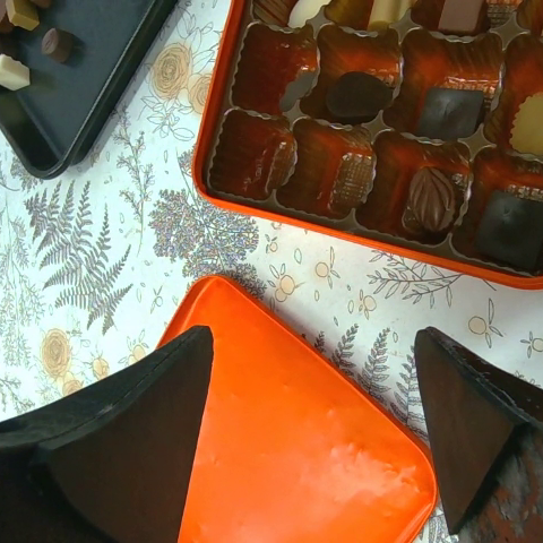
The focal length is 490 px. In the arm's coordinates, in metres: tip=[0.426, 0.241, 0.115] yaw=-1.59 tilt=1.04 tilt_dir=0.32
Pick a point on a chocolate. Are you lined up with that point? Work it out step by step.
Chocolate: pixel (359, 95)
Going straight down, the gripper lands at: (421, 327)
Error right in the image ≈ -0.020 m
Error up in the image ≈ 0.112 m
Image right, in the arm's axes = (cos(yaw), sin(yaw)) = (cos(-1.59), sin(-1.59)) = (-0.019, -1.000)
Image up, in the arm's axes = (-sin(yaw), cos(yaw)) = (1.000, -0.019)
Move = error right × image right + error up × image up = -0.020 × (-0.019, -1.000) + 0.112 × (1.000, -0.019) = (0.112, 0.018) m
Goal = tip + move = (0.426, 0.241) + (0.112, 0.018) = (0.538, 0.259) m
Length of the move = √(0.112² + 0.018²) = 0.113 m
Lined up (within 0.02 m)? 0.113 ≥ 0.02, so no
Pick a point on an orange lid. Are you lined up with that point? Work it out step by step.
Orange lid: pixel (312, 472)
Going straight down, the gripper lands at: (421, 327)
Error right in the image ≈ -0.062 m
Error up in the image ≈ -0.080 m
Image right, in the arm's axes = (cos(yaw), sin(yaw)) = (cos(-1.59), sin(-1.59)) = (-0.019, -1.000)
Image up, in the arm's axes = (-sin(yaw), cos(yaw)) = (1.000, -0.019)
Move = error right × image right + error up × image up = -0.062 × (-0.019, -1.000) + (-0.080) × (1.000, -0.019) = (-0.079, 0.064) m
Goal = tip + move = (0.426, 0.241) + (-0.079, 0.064) = (0.347, 0.305) m
Length of the move = √((-0.079)² + 0.064²) = 0.102 m
Lined up (within 0.02 m)? 0.102 ≥ 0.02, so no
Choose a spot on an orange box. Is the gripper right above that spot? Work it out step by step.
Orange box: pixel (259, 172)
Going straight down, the gripper lands at: (421, 327)
Error right in the image ≈ -0.082 m
Error up in the image ≈ 0.083 m
Image right, in the arm's axes = (cos(yaw), sin(yaw)) = (cos(-1.59), sin(-1.59)) = (-0.019, -1.000)
Image up, in the arm's axes = (-sin(yaw), cos(yaw)) = (1.000, -0.019)
Move = error right × image right + error up × image up = -0.082 × (-0.019, -1.000) + 0.083 × (1.000, -0.019) = (0.085, 0.080) m
Goal = tip + move = (0.426, 0.241) + (0.085, 0.080) = (0.511, 0.321) m
Length of the move = √(0.085² + 0.080²) = 0.117 m
Lined up (within 0.02 m)? 0.117 ≥ 0.02, so no
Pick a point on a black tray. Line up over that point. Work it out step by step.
Black tray: pixel (49, 115)
Going straight down, the gripper lands at: (421, 327)
Error right in the image ≈ -0.317 m
Error up in the image ≈ 0.173 m
Image right, in the arm's axes = (cos(yaw), sin(yaw)) = (cos(-1.59), sin(-1.59)) = (-0.019, -1.000)
Image up, in the arm's axes = (-sin(yaw), cos(yaw)) = (1.000, -0.019)
Move = error right × image right + error up × image up = -0.317 × (-0.019, -1.000) + 0.173 × (1.000, -0.019) = (0.179, 0.314) m
Goal = tip + move = (0.426, 0.241) + (0.179, 0.314) = (0.605, 0.555) m
Length of the move = √(0.179² + 0.314²) = 0.361 m
Lined up to begin with (within 0.02 m)? 0.361 ≥ 0.02, so no
